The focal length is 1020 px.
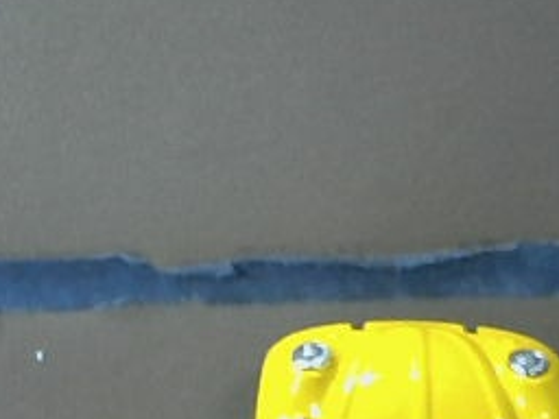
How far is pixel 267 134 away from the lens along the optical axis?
0.176 m

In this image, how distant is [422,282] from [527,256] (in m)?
0.018

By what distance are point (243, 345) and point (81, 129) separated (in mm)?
47

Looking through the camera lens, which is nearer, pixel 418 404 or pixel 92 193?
pixel 418 404

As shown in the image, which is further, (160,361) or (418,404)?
(160,361)

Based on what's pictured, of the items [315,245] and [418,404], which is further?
[315,245]

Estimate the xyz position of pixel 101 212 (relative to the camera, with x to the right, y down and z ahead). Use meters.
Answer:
(-0.031, 0.001, 0.178)

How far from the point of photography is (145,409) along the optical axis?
0.177 m

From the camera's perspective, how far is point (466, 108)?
0.173 meters

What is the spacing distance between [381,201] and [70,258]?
0.179ft

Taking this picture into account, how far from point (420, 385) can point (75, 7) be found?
0.092 metres

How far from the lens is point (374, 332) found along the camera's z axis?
14.2 centimetres

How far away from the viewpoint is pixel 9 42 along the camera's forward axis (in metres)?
0.180

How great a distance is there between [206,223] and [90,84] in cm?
3.2

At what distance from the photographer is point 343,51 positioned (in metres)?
0.175

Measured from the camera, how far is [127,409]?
0.581ft

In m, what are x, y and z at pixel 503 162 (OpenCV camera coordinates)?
(0.038, -0.008, 0.172)

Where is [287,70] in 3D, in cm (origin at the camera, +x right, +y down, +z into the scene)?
(0.1, -2.4, 17.6)

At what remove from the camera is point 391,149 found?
0.174 metres

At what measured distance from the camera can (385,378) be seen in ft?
0.440
